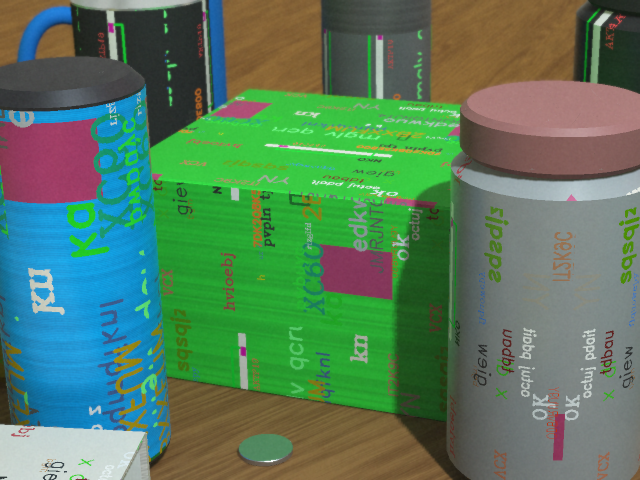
So how far is the coin near 265,450 from the jar near 545,284? Measure in centimeters.
Answer:
12.2
what depth is the box near 310,249 at
Measure in centimeters.
Answer:
44.8
From the can near 80,250, how far is the box near 310,249? Measure in centimeters.
Answer:
9.3
dist the point at 345,215 to the point at 475,307? Measure in centimeters.
Answer:
7.2
Find the real distance, not the image one, between the point at 465,213 and the point at 418,338. Measure in centimeters.
Answer:
7.9
What depth would a depth sensor at the camera report for the coin near 265,450? Measure in centimeters.
Answer:
43.5
Camera distance of the jar near 545,284? Measure in centimeters.
Answer:
36.9
